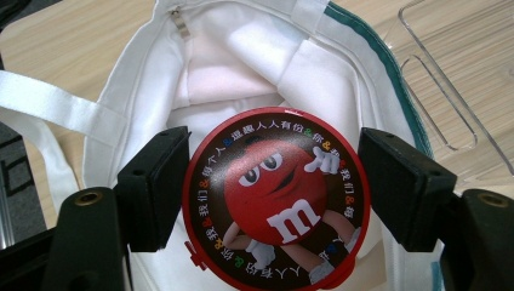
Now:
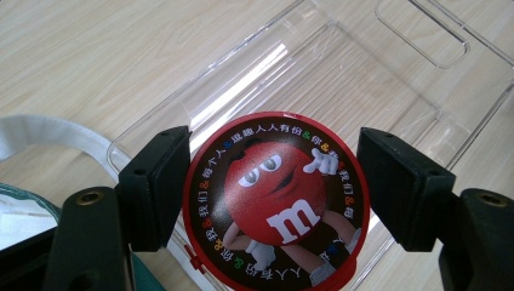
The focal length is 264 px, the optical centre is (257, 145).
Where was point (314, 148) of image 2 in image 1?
moved
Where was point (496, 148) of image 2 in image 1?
out of view
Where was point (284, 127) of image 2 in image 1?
moved
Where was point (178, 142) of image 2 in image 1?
on the gripper
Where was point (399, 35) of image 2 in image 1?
out of view
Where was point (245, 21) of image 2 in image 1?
out of view
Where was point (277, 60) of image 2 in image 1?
out of view
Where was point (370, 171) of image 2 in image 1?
on the gripper
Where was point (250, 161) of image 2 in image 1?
moved
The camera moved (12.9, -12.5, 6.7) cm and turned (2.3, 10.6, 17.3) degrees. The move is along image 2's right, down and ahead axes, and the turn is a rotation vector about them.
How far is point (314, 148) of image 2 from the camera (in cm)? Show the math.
Same point in image 1: it moved, so can't triangulate
Estimated depth ~ 8.1 cm
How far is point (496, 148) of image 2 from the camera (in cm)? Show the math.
Same point in image 1: out of view, so can't triangulate
Estimated depth ~ 25.8 cm
